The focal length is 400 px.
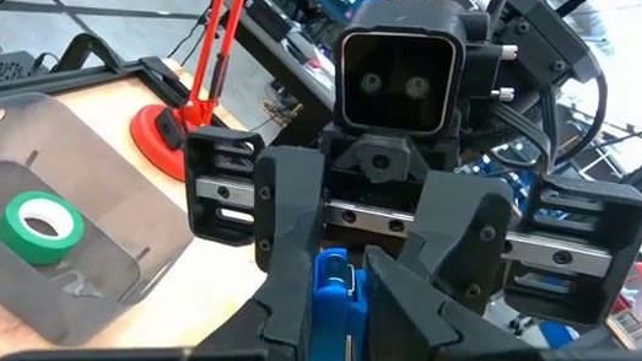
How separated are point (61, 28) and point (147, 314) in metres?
2.127

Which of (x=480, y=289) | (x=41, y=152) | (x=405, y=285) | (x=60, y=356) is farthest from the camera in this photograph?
(x=41, y=152)

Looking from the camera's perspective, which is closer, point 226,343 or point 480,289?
point 226,343

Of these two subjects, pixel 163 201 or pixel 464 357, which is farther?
pixel 163 201

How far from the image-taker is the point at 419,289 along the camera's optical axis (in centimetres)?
8.0

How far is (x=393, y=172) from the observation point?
0.155m

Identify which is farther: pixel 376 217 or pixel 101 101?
pixel 101 101

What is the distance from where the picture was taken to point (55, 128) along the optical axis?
1.176ft

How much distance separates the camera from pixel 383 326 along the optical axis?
8.0 cm

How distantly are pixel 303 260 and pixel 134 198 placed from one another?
1.103 feet

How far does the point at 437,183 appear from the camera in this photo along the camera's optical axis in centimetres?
15.0

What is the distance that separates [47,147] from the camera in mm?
362

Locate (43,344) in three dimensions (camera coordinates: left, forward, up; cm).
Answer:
(20.2, 27.1, -11.9)

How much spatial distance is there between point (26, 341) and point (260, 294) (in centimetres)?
28.8

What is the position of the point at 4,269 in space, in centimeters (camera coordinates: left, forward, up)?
(21.8, 25.6, -6.1)

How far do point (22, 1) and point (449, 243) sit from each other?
2.387 m

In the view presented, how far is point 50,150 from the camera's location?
36.3 centimetres

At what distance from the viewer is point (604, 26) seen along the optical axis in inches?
134.64

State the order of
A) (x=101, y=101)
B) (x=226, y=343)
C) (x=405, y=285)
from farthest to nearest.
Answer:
(x=101, y=101) > (x=405, y=285) > (x=226, y=343)

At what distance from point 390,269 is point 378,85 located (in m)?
0.104

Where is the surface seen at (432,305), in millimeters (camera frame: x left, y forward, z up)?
(-20, 73, -23)

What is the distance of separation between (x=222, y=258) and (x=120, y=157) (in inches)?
7.19

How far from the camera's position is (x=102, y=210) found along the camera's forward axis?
38.0cm
